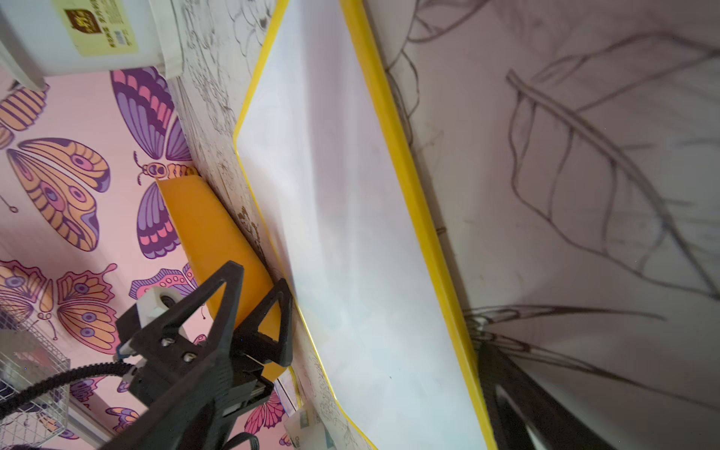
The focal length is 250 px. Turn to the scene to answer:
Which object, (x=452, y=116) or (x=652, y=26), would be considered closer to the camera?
(x=652, y=26)

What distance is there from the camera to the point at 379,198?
0.112 m

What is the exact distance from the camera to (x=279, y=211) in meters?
0.226

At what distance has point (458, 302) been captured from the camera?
102 mm

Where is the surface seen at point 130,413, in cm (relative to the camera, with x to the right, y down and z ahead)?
(-59.8, 48.4, 67.8)

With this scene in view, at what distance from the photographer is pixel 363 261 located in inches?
5.52

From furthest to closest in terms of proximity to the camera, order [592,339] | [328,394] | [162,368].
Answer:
[328,394] > [162,368] > [592,339]

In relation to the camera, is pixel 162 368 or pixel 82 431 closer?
pixel 162 368

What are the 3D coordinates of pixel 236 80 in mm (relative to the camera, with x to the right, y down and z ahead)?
(-93, -104, 201)

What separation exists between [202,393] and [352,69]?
0.381ft

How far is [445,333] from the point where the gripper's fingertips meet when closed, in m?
0.043

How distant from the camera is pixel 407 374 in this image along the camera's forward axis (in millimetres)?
147

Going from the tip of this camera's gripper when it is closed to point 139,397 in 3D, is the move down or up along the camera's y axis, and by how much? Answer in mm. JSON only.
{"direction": "down", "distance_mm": 60}

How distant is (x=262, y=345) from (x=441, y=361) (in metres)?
0.204

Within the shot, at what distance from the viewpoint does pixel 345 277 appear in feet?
0.541

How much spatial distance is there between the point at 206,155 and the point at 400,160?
1.318 feet

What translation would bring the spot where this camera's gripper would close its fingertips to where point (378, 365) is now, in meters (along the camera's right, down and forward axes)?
(0.017, 0.041, 0.077)

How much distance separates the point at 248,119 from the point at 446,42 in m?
0.179

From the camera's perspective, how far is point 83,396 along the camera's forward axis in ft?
1.914

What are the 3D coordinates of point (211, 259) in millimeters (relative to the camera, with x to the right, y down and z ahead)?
(-163, 42, 291)

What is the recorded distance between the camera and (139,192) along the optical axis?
1.639 feet

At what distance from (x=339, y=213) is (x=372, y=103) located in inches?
2.40

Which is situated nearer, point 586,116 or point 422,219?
point 586,116

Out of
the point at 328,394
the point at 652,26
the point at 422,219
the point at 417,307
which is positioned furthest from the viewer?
the point at 328,394

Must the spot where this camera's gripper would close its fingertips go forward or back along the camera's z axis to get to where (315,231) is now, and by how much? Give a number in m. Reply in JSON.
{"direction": "forward", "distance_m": 0.081}

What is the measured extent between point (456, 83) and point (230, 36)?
7.19 inches

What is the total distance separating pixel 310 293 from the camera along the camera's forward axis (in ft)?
0.784
